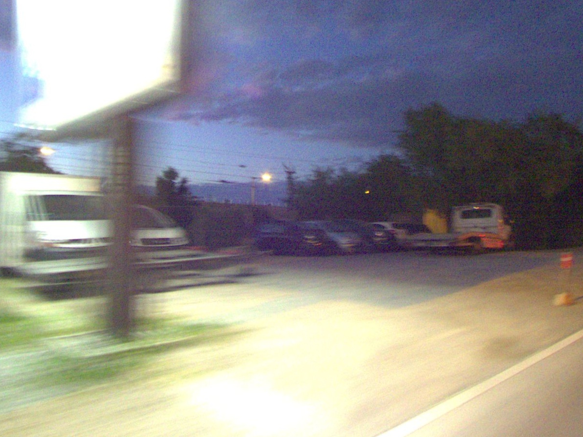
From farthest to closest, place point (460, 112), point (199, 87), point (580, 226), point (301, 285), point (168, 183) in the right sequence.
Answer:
1. point (168, 183)
2. point (580, 226)
3. point (460, 112)
4. point (301, 285)
5. point (199, 87)

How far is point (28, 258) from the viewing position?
1030 cm

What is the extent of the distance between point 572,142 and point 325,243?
62.6 ft

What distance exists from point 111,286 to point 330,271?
5.71 metres

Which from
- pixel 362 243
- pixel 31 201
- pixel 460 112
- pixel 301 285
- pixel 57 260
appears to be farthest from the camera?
pixel 460 112

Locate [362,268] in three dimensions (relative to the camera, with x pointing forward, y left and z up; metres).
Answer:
(14.05, -1.97, -1.36)

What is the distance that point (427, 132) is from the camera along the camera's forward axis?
1187 inches

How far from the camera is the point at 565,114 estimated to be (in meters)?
29.9

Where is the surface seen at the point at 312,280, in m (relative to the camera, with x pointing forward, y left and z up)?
(11.17, -0.44, -1.37)

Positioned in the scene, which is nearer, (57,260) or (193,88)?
(193,88)

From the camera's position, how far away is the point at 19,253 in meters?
10.7

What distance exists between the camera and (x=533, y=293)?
32.2 feet

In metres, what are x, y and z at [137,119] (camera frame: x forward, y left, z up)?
(5.63, 1.87, 1.15)

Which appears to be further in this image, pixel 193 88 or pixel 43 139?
pixel 43 139

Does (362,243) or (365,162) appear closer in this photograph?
(362,243)

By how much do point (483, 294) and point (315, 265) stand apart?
5663 millimetres

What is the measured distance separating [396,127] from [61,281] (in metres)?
25.0

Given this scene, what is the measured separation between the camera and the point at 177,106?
5122 millimetres

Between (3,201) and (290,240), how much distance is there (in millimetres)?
11222

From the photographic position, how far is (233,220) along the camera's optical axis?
859 inches

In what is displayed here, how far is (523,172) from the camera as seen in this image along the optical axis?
2672 cm

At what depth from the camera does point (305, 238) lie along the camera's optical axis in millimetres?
19277

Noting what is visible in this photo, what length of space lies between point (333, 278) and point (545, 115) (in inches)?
871
